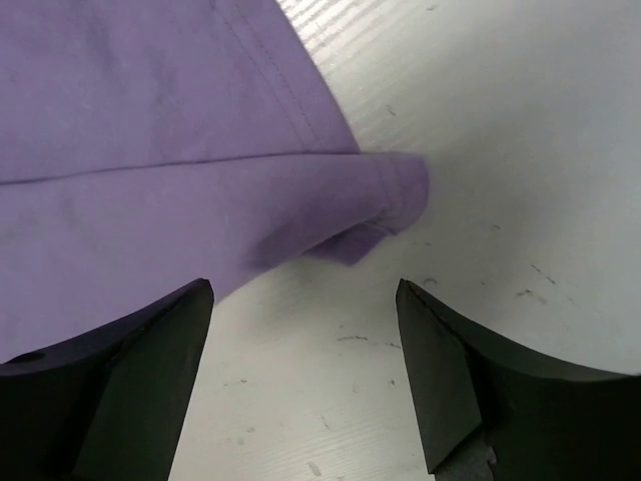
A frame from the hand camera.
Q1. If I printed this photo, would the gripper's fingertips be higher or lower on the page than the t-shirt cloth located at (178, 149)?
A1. lower

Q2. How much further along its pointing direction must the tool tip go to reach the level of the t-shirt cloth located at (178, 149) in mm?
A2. 58

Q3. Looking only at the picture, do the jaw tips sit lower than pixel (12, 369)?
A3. no

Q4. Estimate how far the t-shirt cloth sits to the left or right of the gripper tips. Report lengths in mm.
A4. left by 56

